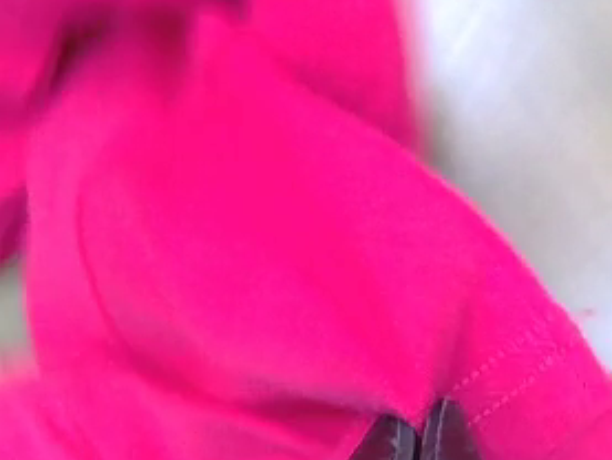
The spot at column 526, row 51: how much farther than the spot at column 436, row 312?
Answer:
4.1 in
depth of the spot at column 522, row 222
Answer:
10.4 in
the camera and the spot at column 480, row 118 more than 4 in apart?
Answer:
yes
how much deeper in the frame is the spot at column 29, row 425 than the spot at column 557, row 423
Answer:
2.6 in
The spot at column 529, row 445 is how far from the camera?
Answer:
6.5 in
